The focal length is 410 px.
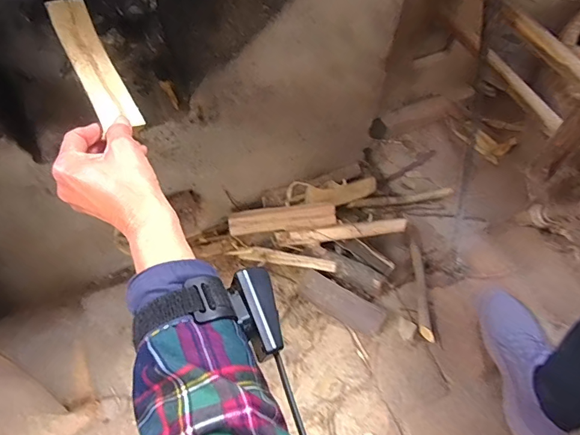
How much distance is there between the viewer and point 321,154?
2.565 feet

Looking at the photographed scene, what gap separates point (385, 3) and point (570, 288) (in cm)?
65.0

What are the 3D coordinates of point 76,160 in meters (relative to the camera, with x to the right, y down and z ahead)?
(-0.174, -0.047, 0.326)

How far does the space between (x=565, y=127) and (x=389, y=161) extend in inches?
15.53

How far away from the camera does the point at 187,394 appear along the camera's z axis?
0.247 m

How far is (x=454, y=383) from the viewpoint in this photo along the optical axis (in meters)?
0.744

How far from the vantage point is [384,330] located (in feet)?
2.525

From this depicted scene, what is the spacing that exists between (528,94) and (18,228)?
30.77 inches

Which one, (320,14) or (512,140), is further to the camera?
(512,140)

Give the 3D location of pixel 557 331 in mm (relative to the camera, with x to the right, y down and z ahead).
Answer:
(483, 205, 789)

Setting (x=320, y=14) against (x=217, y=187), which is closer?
(x=320, y=14)

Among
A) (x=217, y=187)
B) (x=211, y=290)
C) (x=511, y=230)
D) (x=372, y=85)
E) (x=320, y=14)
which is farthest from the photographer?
(x=511, y=230)

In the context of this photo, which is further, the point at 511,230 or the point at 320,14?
the point at 511,230

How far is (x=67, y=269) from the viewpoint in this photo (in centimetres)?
74.0

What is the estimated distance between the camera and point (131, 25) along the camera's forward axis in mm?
617

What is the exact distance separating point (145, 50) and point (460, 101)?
700 mm

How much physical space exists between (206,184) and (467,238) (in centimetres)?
53.6

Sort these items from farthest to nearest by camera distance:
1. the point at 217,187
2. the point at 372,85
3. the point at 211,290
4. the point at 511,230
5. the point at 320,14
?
the point at 511,230 → the point at 217,187 → the point at 372,85 → the point at 320,14 → the point at 211,290

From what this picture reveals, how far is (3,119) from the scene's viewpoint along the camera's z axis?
1.499 ft

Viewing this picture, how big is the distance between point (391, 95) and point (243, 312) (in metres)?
0.683

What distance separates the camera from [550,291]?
0.819m

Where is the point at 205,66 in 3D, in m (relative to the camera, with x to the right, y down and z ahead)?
(-0.106, -0.189, 0.501)

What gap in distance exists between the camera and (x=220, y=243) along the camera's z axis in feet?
2.675
